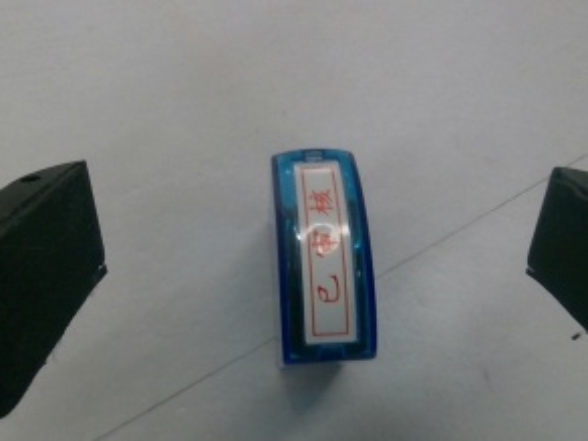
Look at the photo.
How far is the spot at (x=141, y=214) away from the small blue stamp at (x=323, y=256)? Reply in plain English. About 3 inches.
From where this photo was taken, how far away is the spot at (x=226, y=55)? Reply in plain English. 7 inches from the camera.
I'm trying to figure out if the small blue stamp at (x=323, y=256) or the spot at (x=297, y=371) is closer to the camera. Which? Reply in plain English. Going with the small blue stamp at (x=323, y=256).
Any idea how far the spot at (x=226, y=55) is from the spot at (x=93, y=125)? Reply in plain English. Close to 2 inches.
